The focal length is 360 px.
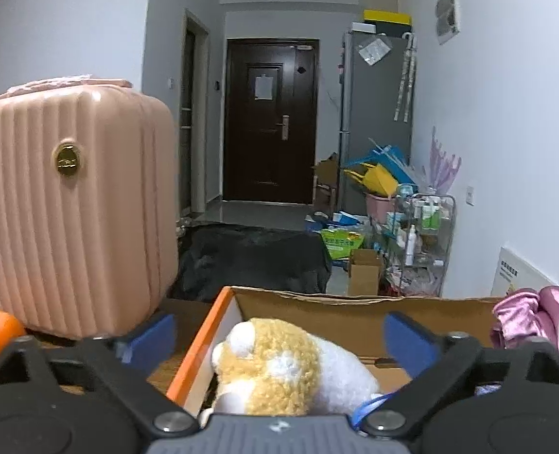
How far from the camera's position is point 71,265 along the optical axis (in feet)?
0.874

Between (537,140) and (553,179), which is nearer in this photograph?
(553,179)

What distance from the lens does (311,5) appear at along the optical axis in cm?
385.8

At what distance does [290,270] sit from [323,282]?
10.9 centimetres

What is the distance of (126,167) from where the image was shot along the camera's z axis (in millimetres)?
266

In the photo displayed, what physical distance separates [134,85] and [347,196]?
181.2cm

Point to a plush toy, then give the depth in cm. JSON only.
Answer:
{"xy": [283, 371], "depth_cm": 18.6}

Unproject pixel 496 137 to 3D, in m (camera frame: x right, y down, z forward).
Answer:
(0.906, -0.373, 1.297)

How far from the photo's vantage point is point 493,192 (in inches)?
52.59

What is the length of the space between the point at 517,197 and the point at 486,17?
84.8 cm

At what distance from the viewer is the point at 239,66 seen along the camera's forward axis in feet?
14.168

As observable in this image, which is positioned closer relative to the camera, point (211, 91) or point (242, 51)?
point (211, 91)

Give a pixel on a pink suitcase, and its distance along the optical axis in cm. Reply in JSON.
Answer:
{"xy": [45, 212], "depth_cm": 25.5}

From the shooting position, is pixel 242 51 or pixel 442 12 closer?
pixel 442 12

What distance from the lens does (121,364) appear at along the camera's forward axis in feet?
0.266

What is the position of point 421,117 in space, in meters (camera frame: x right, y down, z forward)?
(1.019, -0.789, 2.399)

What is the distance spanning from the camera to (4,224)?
261mm

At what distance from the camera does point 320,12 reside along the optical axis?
3983 mm

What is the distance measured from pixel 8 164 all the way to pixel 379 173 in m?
2.355
